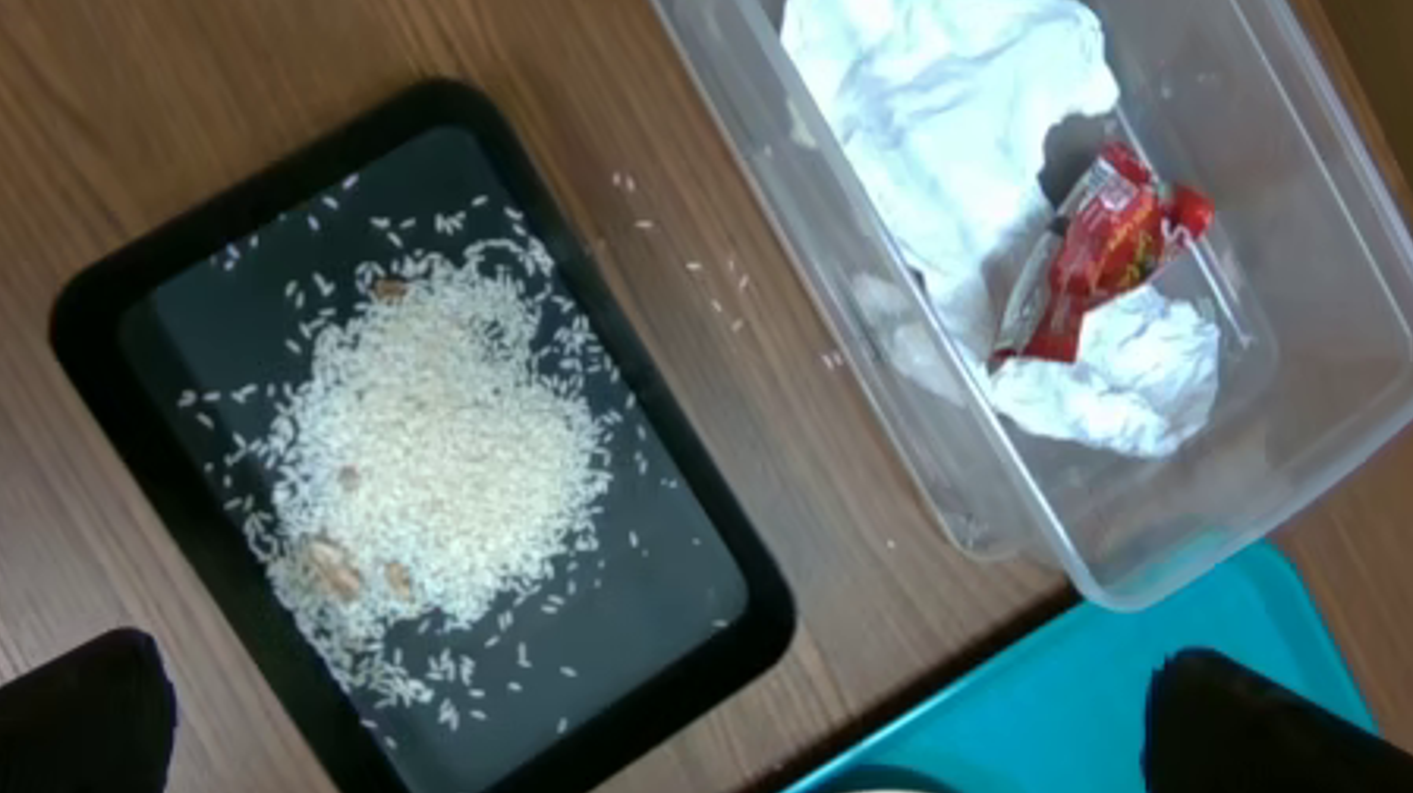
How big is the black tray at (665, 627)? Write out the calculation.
Actual span ≈ 28.8 cm
Opposite edges: (245, 183), (620, 765)
Apparent span = √((620 - 245)² + (765 - 183)²) = 692 px
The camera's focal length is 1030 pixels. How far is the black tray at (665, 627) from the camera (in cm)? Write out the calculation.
Distance = focal length × actual span / apparent span = 1030 × 28.8 / 692 = 42.9 cm
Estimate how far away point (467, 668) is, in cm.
42.5
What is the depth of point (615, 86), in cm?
44.3
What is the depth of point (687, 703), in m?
0.439
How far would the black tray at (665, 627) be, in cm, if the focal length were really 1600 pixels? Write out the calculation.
Distance = focal length × actual span / apparent span = 1600 × 28.8 / 692 = 66.6 cm
